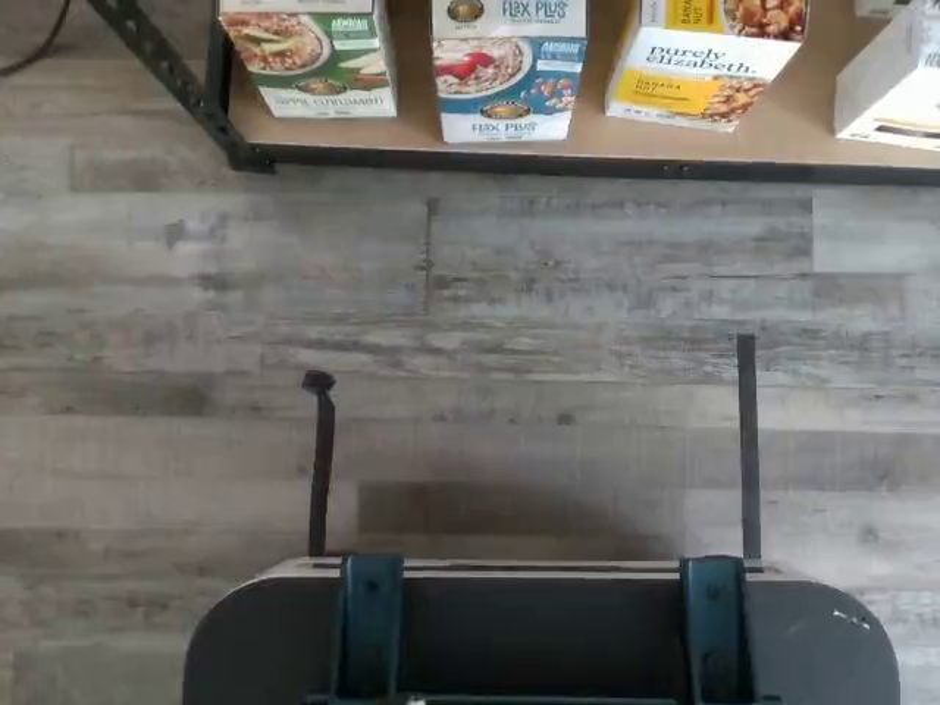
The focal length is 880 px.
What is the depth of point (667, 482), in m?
0.952
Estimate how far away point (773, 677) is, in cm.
62.2
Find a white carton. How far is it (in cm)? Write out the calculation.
Position in the image: (696, 62)
Endpoints: (617, 65), (785, 65)
Apparent span = 785 − 617 = 168 px
Real span ≈ 14.0 cm
Distance from the camera = focal length × real span ÷ apparent span = 880 × 14.0 ÷ 168 = 73.3 cm
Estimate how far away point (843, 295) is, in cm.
96.7
